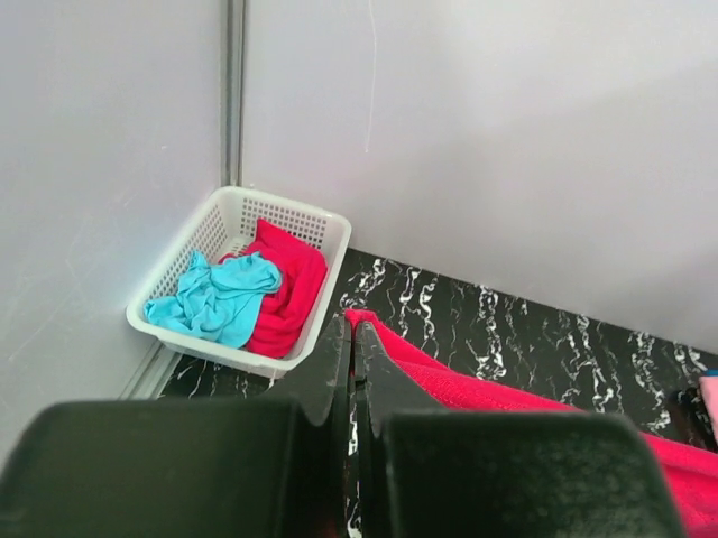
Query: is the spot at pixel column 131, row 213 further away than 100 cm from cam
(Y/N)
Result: N.
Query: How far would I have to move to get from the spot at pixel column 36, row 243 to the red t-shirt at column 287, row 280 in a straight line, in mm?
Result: About 385 mm.
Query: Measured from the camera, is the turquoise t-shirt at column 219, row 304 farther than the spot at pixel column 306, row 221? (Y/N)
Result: N.
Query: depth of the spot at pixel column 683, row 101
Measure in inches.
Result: 24.0 in from the camera.
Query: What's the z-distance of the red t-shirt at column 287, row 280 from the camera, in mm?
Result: 739 mm.
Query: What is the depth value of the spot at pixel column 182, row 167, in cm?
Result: Roughly 64.3 cm from the viewpoint.
